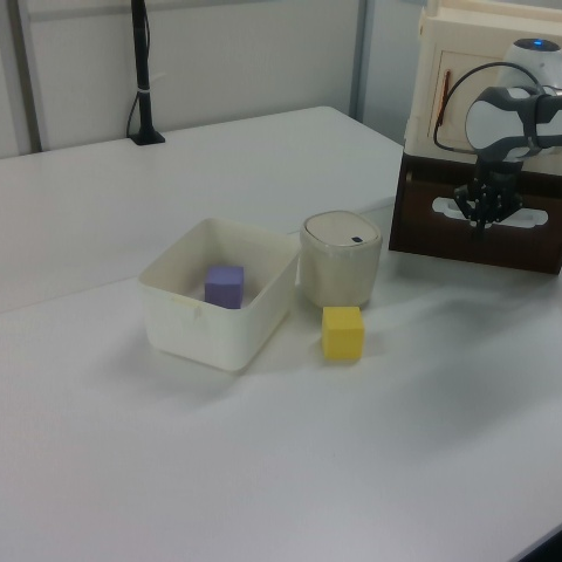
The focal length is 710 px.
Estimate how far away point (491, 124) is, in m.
0.961
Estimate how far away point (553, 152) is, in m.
1.022
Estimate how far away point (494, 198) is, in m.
1.203
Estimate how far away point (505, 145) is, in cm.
96.0
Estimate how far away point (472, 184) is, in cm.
119.5
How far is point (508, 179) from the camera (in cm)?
115.7
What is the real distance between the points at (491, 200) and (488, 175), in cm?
7.0
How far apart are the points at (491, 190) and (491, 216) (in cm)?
5.3
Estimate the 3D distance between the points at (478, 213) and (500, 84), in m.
0.242
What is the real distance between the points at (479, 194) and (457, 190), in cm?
3.8
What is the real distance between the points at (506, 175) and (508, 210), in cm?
9.1
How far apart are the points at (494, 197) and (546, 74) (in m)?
0.248
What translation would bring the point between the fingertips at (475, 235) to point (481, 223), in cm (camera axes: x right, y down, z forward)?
0.5, -2.1, -2.9
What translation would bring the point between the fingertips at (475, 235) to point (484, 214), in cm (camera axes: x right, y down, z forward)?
0.9, -3.5, -3.0
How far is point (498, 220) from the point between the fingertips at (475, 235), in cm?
5.6
